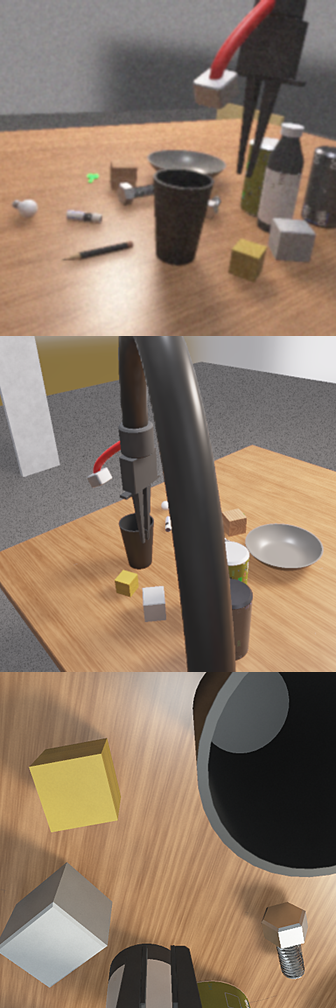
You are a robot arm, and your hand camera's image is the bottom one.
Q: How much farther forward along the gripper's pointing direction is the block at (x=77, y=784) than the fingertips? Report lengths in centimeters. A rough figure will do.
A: 8 cm
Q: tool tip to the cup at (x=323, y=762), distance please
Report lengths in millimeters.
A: 103 mm
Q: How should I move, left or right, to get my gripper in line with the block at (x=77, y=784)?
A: left
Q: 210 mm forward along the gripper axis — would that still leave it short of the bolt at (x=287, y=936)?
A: no
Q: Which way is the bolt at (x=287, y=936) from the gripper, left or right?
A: right
